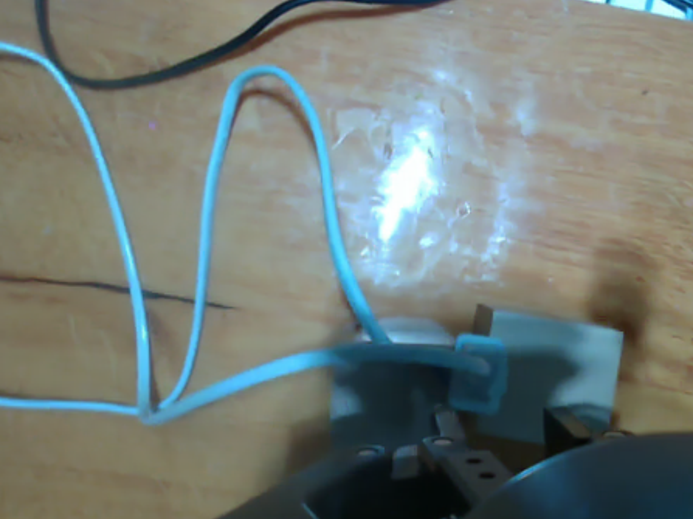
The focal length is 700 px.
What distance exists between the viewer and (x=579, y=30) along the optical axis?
1.024 feet

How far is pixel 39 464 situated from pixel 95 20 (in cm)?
20.1

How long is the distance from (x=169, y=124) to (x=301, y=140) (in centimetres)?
6.0

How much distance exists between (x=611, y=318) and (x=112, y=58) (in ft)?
0.833

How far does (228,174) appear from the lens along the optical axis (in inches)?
12.63

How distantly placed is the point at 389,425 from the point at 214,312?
0.335ft

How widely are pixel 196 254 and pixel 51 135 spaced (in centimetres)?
8.4

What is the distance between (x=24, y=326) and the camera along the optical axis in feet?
1.068

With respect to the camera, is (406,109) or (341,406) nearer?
(341,406)

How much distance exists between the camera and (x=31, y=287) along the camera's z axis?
32.5cm

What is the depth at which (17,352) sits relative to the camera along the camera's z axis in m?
0.326

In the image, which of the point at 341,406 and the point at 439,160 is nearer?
the point at 341,406

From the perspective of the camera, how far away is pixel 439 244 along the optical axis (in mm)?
315

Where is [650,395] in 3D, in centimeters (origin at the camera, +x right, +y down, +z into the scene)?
(13.7, 6.1, 31.0)

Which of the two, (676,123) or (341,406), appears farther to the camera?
(676,123)

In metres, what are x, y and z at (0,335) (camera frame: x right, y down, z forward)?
(-0.156, 0.034, 0.326)

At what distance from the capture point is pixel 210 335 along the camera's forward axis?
12.64 inches

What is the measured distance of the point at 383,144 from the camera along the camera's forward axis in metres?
0.317

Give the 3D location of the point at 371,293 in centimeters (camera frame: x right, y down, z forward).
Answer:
(1.1, 1.5, 31.7)

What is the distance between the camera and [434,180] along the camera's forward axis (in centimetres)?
31.6

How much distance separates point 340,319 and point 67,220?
13.1 cm
